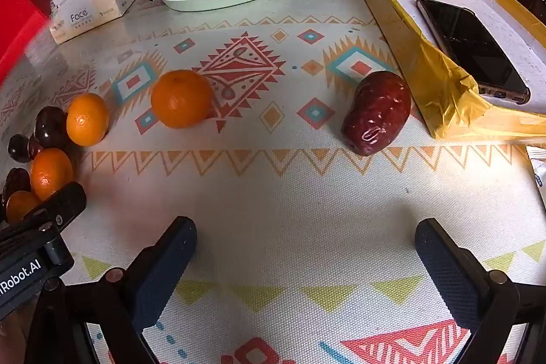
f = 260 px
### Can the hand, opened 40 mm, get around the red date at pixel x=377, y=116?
Yep.

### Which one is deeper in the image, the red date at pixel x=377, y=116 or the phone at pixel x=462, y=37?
phone

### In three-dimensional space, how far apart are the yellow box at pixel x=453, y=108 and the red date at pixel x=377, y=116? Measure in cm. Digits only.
4.1

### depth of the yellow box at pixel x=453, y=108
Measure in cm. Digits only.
11.8

